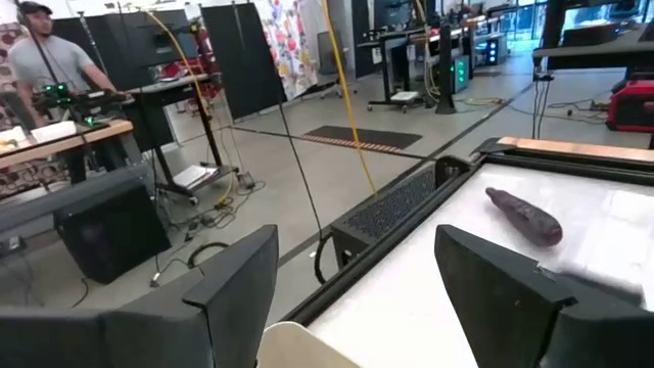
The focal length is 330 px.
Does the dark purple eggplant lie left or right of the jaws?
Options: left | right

right

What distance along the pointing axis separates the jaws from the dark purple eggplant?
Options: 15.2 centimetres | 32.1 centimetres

32.1 centimetres

